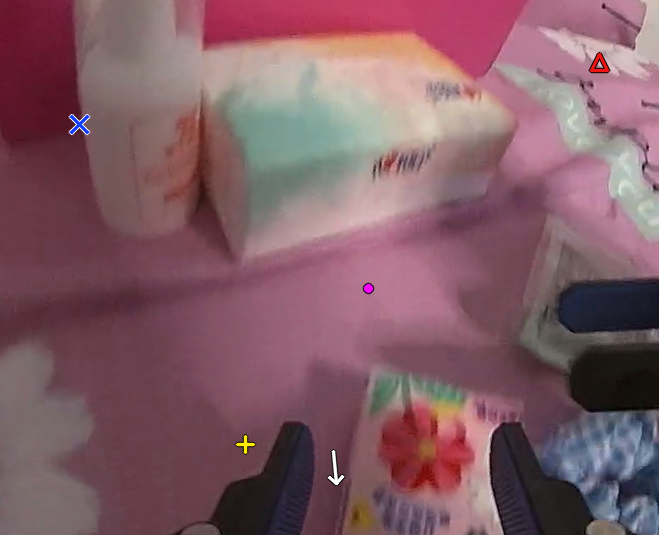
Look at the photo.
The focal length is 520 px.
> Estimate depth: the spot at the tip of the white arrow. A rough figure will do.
0.15 metres
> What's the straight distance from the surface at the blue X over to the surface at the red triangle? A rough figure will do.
0.45 metres
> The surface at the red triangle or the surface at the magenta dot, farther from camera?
the surface at the red triangle
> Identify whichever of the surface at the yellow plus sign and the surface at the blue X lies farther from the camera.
the surface at the blue X
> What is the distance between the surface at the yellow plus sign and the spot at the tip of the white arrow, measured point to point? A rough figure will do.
0.03 metres
